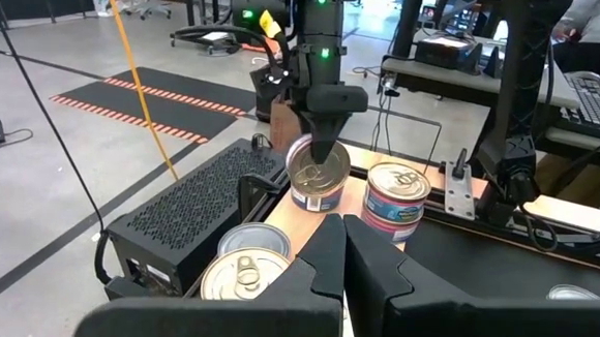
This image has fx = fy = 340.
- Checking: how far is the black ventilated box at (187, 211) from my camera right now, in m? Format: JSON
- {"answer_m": 0.950}
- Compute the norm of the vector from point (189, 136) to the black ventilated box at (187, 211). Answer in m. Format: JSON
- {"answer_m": 1.524}
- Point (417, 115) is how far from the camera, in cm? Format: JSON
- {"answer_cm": 294.1}
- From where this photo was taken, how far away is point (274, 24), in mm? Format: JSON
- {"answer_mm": 391}
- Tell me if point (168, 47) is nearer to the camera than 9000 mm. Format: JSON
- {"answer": true}
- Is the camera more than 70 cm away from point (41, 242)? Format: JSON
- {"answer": true}
